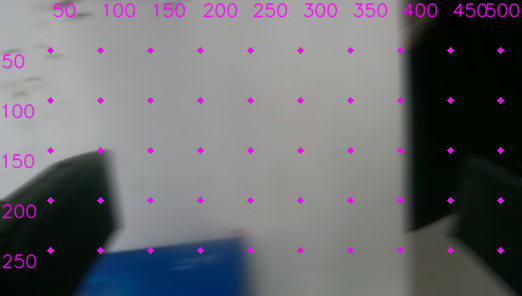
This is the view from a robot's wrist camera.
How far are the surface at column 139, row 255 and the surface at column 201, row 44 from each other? 18.3 centimetres
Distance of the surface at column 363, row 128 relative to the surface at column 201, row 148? 12.9 centimetres
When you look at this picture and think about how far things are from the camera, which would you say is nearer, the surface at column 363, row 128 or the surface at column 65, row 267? the surface at column 65, row 267
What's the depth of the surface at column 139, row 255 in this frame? 29.3 centimetres
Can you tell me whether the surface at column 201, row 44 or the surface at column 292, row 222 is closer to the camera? the surface at column 201, row 44
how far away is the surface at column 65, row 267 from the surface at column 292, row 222 24.1 centimetres
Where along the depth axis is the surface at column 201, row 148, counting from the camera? 27.6 centimetres
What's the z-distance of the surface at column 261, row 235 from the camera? 30.0 centimetres
